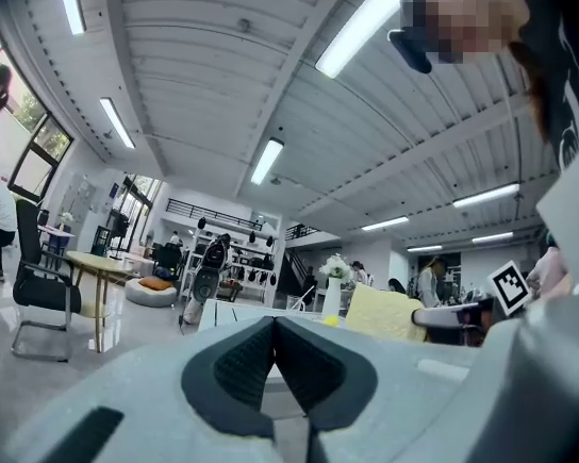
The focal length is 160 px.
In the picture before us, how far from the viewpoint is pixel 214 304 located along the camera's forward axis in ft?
2.077

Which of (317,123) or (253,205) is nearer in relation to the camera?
(317,123)

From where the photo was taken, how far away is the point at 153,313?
5.992 feet

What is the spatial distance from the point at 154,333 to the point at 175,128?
3.138 meters

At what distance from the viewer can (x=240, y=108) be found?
177.6 centimetres

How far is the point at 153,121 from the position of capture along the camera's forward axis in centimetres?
187.5

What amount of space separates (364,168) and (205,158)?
2997mm

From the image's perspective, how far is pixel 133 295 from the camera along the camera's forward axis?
1802mm

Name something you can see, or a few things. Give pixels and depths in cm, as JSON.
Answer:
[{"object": "bread", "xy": [383, 315], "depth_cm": 23.0}]

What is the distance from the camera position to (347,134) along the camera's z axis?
6.608 feet

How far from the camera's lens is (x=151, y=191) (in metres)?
4.267

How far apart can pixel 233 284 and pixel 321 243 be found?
12.043 feet

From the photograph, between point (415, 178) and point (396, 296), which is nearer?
point (396, 296)

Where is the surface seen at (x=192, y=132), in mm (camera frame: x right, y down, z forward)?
(-1600, -1702, 2194)

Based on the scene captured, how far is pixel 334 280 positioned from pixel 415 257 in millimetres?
6695

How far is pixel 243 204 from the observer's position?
13.827 ft

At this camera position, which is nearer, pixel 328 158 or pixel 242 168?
pixel 328 158

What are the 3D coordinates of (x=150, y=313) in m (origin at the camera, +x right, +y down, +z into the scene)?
(-2.129, 1.269, 1.785)
